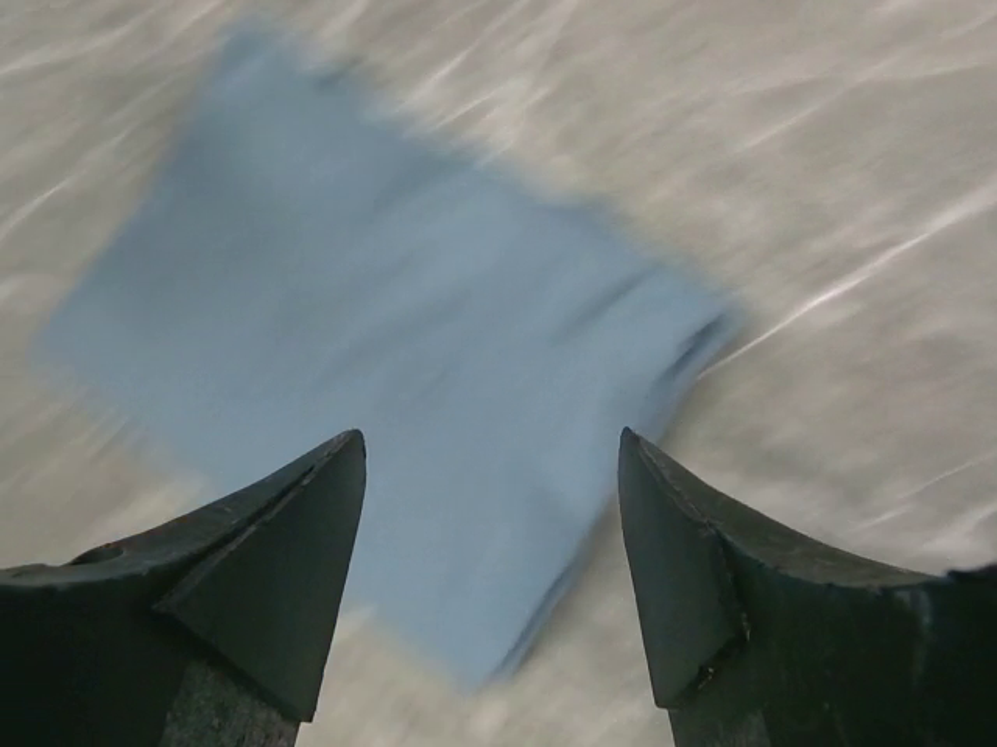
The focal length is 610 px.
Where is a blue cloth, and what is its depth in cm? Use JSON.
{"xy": [317, 276], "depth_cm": 32.1}
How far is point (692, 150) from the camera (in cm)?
28.6
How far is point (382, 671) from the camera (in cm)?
31.6
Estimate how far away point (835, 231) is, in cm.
27.5
